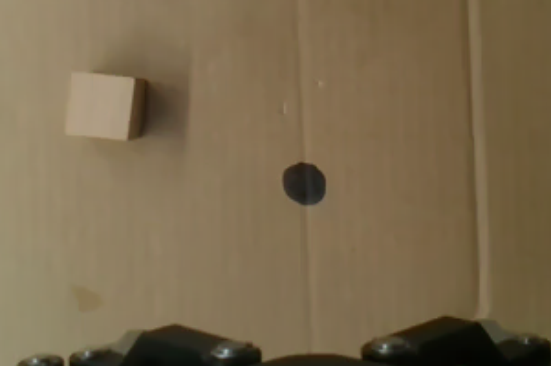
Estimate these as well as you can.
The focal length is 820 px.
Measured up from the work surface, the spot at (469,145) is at 0.0cm.
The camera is 41.6cm above the work surface.
